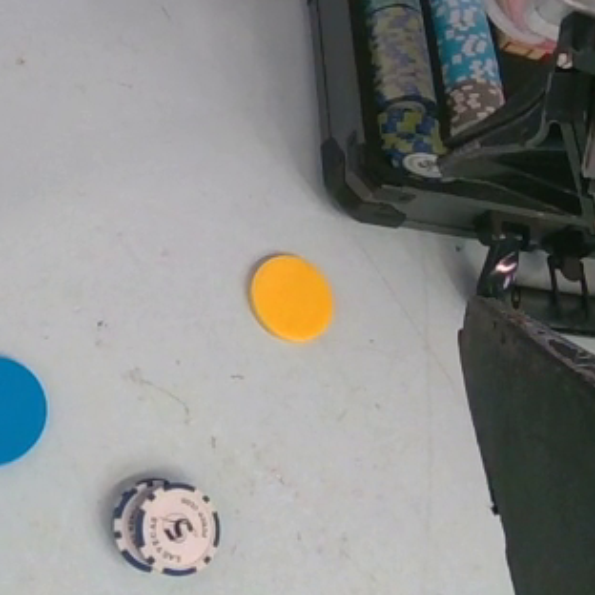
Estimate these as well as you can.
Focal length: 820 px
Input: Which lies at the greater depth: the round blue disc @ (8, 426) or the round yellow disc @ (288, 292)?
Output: round yellow disc
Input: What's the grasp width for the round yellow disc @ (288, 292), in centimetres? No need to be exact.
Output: 5
